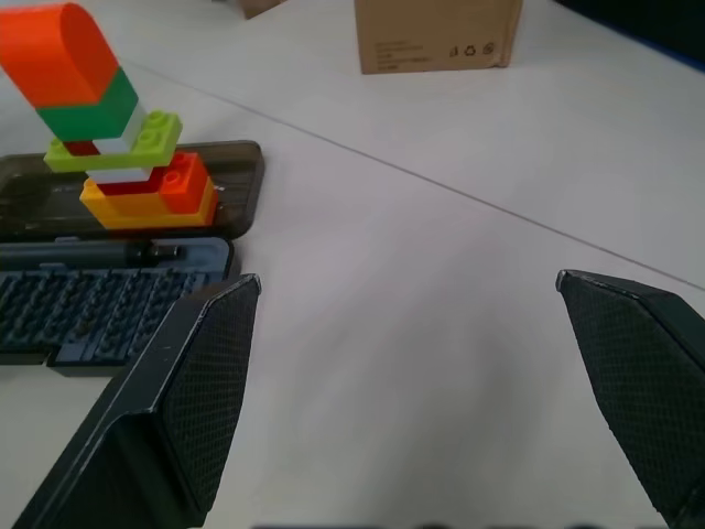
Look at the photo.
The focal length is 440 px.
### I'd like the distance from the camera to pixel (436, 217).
26.6 cm

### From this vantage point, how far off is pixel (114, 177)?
23.1 cm

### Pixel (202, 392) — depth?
6.8 cm

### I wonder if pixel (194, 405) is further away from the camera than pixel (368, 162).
no

